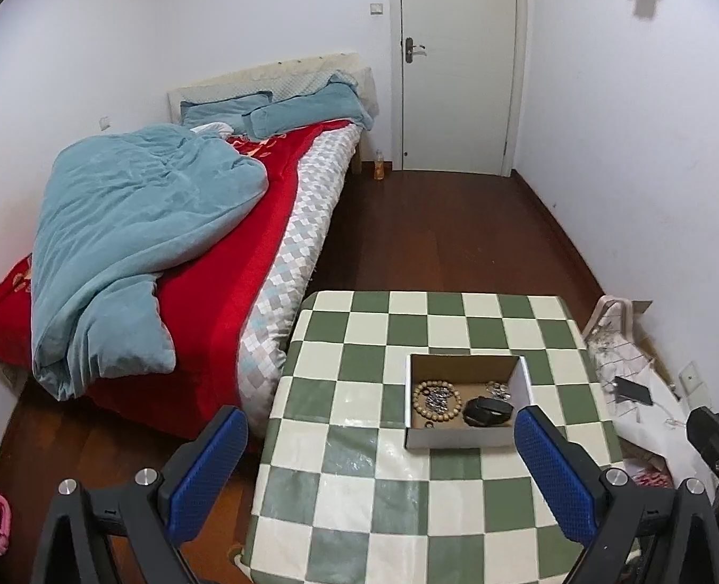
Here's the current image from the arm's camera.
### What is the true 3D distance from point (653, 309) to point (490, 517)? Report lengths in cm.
102.6 centimetres.

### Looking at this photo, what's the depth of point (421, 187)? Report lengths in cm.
213.9 centimetres.

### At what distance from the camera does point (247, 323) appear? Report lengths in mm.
591 millimetres.

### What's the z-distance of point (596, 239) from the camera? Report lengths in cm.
121.4 centimetres.

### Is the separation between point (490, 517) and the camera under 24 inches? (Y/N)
Y.

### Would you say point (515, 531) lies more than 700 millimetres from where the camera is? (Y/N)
N.

